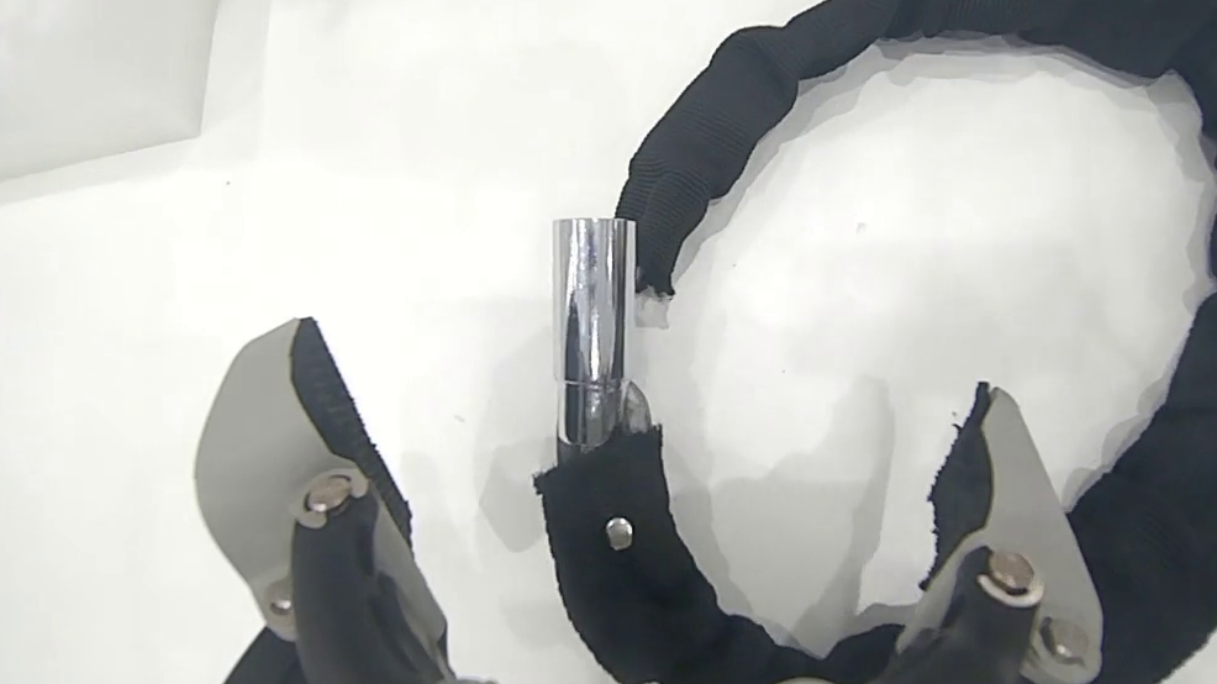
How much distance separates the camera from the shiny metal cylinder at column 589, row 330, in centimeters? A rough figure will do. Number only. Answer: 13
